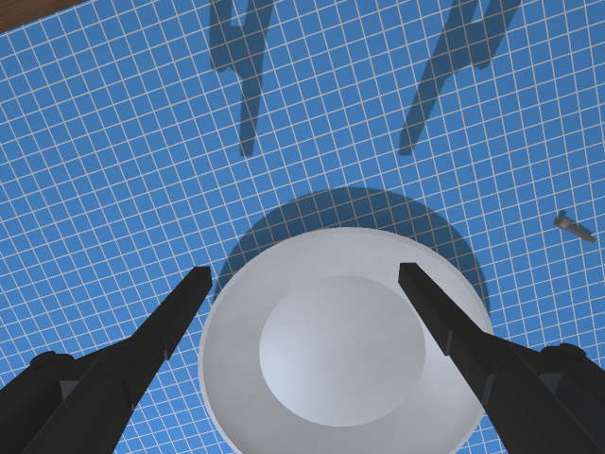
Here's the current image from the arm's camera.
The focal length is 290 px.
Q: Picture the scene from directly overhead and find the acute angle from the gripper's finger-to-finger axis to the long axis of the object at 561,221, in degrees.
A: about 29 deg
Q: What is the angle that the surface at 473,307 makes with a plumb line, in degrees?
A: about 48 deg
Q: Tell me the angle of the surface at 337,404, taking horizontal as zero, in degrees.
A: about 0 deg
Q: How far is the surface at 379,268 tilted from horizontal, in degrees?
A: about 27 deg
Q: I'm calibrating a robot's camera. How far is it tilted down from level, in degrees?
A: about 80 deg
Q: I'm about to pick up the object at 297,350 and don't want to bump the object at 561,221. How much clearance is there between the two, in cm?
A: about 6.6 cm
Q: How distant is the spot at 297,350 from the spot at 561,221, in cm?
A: about 17.7 cm
